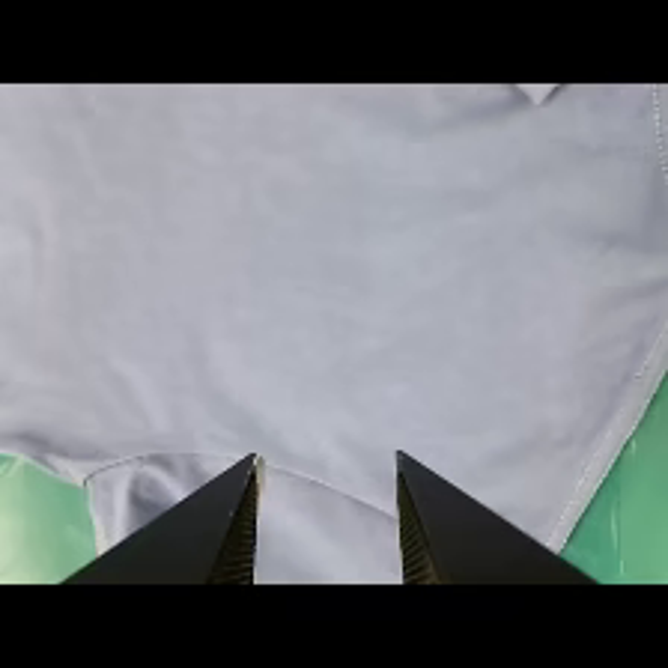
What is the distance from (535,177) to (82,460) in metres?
0.29

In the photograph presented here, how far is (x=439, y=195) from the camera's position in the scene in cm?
29.0

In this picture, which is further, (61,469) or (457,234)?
(61,469)

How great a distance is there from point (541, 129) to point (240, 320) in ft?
0.52

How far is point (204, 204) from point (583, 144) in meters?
0.17

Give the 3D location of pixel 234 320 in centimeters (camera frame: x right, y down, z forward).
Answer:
(-2.8, -2.5, 34.1)

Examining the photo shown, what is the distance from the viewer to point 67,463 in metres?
0.41

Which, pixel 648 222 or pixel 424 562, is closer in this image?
pixel 424 562

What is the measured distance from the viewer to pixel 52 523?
1.414ft

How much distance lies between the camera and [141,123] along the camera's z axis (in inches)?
12.87

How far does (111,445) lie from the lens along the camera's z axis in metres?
0.39

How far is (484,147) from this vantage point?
0.28m

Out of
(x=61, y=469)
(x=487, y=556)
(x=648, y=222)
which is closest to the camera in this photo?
(x=487, y=556)

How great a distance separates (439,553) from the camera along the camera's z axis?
0.12 m

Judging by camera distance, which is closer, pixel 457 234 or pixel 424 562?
pixel 424 562

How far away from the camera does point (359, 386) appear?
0.33 m

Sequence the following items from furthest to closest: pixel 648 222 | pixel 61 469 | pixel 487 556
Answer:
pixel 61 469 → pixel 648 222 → pixel 487 556

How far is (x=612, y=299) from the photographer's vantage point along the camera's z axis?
0.909ft

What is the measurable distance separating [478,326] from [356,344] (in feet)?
0.19

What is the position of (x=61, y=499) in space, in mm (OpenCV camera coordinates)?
(-141, 79, 422)

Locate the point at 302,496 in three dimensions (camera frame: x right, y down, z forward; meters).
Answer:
(0.007, 0.065, 0.355)

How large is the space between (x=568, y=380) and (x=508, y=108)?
0.376 ft

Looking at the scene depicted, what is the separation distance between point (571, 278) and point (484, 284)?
0.03 meters
